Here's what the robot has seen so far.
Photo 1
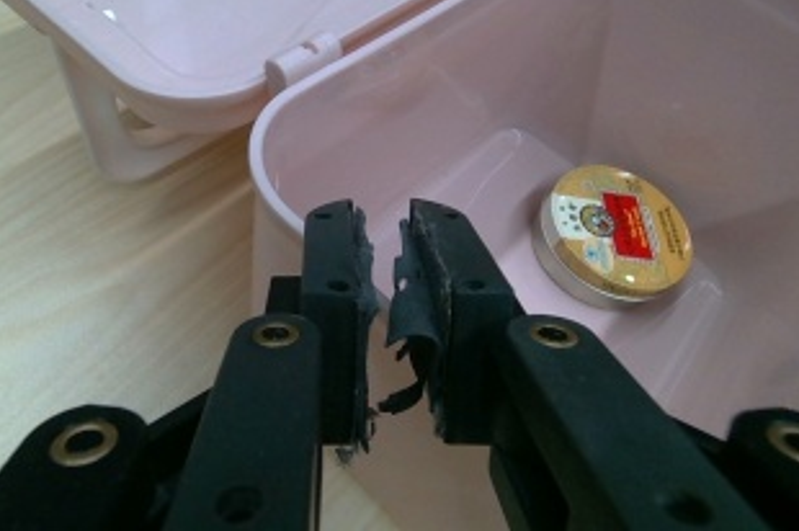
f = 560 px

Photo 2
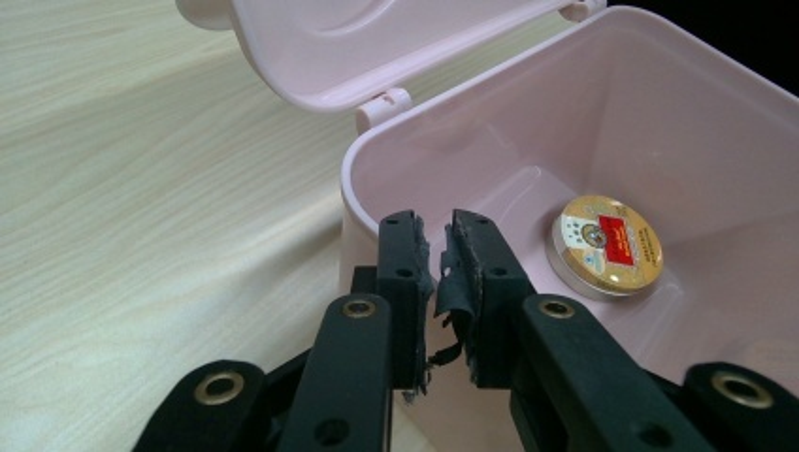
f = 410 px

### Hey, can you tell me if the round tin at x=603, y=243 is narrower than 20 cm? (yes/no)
yes

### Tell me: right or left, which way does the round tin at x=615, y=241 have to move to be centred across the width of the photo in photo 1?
left

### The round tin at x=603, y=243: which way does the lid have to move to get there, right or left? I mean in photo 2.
right

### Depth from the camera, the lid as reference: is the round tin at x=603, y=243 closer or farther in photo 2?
farther

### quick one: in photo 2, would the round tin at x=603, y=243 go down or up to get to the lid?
up

